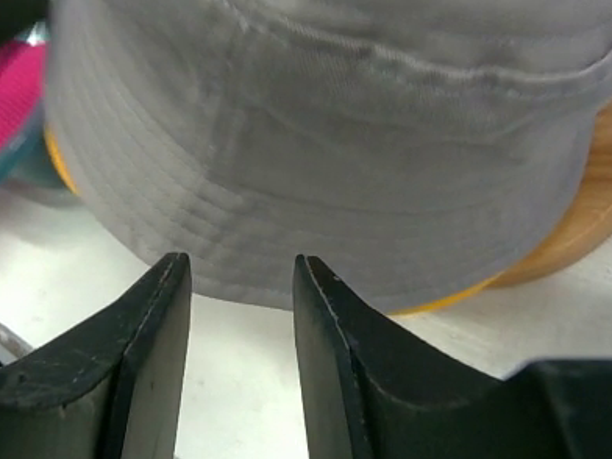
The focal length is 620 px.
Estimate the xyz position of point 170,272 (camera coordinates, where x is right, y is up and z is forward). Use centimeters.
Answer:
(-2.8, -0.9, 12.7)

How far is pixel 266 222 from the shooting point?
0.628 feet

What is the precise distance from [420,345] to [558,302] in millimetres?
211

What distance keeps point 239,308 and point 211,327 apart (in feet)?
0.069

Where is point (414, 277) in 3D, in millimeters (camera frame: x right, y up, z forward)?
(37, -16, 219)

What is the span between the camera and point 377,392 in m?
0.068

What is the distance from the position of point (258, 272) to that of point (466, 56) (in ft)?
0.339

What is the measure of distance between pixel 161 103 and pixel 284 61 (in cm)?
5.4

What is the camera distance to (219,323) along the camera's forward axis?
0.358 metres

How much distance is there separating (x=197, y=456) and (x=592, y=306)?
210mm

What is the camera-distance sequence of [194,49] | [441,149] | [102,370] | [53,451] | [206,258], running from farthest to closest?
[206,258] > [441,149] > [194,49] > [102,370] > [53,451]

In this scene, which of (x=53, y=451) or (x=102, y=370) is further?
(x=102, y=370)

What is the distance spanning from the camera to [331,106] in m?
0.141

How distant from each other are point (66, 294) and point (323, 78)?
0.352m

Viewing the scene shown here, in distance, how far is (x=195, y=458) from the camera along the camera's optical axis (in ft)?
1.105

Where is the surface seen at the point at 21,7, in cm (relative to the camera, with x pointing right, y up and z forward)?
(-13.7, 10.7, 27.6)

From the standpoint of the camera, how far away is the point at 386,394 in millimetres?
66

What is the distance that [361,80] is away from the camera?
5.19 inches

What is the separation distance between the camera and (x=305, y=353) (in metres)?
0.121

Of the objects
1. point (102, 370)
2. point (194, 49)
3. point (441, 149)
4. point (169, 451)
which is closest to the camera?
point (102, 370)

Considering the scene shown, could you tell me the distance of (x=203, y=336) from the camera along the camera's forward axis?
0.361 meters

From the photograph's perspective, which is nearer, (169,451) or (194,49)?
(169,451)

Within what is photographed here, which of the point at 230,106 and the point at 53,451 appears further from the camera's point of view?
the point at 230,106
